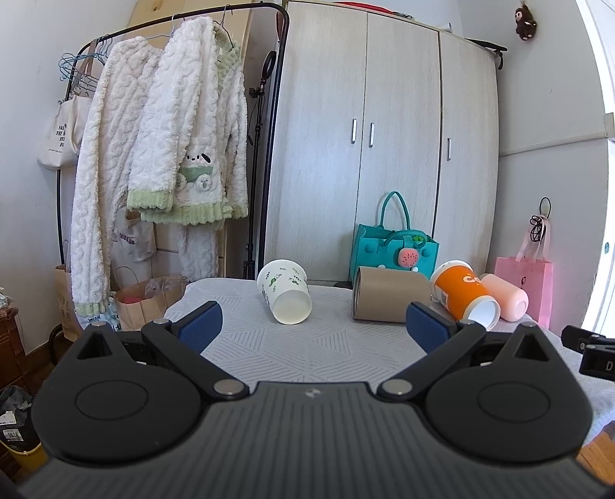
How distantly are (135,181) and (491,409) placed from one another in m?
0.73

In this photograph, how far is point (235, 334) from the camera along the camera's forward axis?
0.31 m

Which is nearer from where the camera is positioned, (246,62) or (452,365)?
(452,365)

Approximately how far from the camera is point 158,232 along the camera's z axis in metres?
1.17

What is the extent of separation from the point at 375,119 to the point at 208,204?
0.72m

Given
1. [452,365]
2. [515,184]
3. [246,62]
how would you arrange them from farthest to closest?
[246,62], [515,184], [452,365]

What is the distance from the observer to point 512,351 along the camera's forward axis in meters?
0.07

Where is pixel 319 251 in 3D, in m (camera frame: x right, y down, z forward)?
(0.033, 0.059, 1.114)

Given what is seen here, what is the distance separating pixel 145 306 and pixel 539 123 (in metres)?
1.67

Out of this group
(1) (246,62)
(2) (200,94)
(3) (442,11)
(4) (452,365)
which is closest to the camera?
(4) (452,365)

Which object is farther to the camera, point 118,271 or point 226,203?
point 118,271

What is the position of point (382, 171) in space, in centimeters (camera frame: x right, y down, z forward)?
(27.8, -25.7, 108.7)

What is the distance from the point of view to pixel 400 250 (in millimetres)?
920

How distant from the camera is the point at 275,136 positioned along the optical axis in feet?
3.38

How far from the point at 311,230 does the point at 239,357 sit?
0.85 meters

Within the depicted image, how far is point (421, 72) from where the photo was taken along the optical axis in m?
1.03

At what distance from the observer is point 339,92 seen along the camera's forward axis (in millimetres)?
1022

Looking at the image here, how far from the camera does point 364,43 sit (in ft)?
3.25

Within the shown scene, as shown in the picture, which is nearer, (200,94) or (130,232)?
(200,94)

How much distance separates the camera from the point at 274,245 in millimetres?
1095

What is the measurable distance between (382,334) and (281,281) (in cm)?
14.9

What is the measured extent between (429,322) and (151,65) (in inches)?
40.02

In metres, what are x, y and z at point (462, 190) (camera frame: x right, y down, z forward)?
(0.667, -0.204, 1.131)
